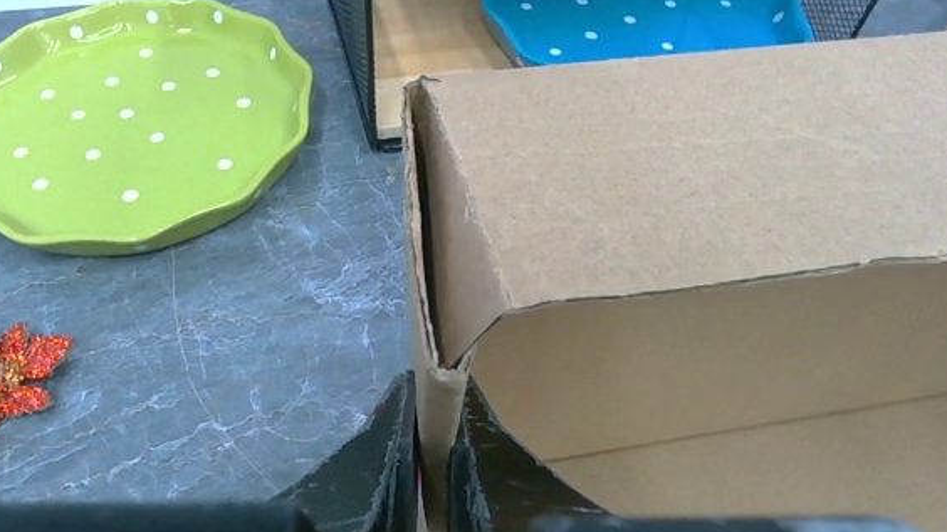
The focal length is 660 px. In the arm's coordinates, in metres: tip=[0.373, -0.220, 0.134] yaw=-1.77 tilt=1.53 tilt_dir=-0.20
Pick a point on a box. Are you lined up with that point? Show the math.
Box: at (694, 264)
Spot straight below the gripper: (437, 389)
Gap right in the picture ≈ 0.036 m
Gap up in the picture ≈ -0.012 m, ignoring height (the point only appears above the landing spot because of the viewpoint)
Picture right, in the arm's axes = (cos(yaw), sin(yaw)) = (cos(-1.77), sin(-1.77)) = (-0.198, -0.980)
Picture up, in the arm's axes = (-sin(yaw), cos(yaw)) = (0.980, -0.198)
Move = gap right × picture right + gap up × picture up = 0.036 × (-0.198, -0.980) + (-0.012) × (0.980, -0.198) = (-0.019, -0.033) m
Target = tip + move = (0.373, -0.220) + (-0.019, -0.033) = (0.354, -0.253) m
Length of the move = √((-0.019)² + (-0.033)²) = 0.038 m
Lined up (within 0.02 m)? 0.038 ≥ 0.02, so no
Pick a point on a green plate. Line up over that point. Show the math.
Green plate: at (123, 128)
Spot straight below the gripper: (437, 389)
Gap right in the picture ≈ -0.168 m
Gap up in the picture ≈ 0.219 m
Picture right, in the arm's axes = (cos(yaw), sin(yaw)) = (cos(-1.77), sin(-1.77)) = (-0.198, -0.980)
Picture up, in the arm's axes = (-sin(yaw), cos(yaw)) = (0.980, -0.198)
Move = gap right × picture right + gap up × picture up = -0.168 × (-0.198, -0.980) + 0.219 × (0.980, -0.198) = (0.248, 0.121) m
Target = tip + move = (0.373, -0.220) + (0.248, 0.121) = (0.621, -0.099) m
Length of the move = √(0.248² + 0.121²) = 0.276 m
Lined up before the move (within 0.02 m)? 0.276 ≥ 0.02, so no
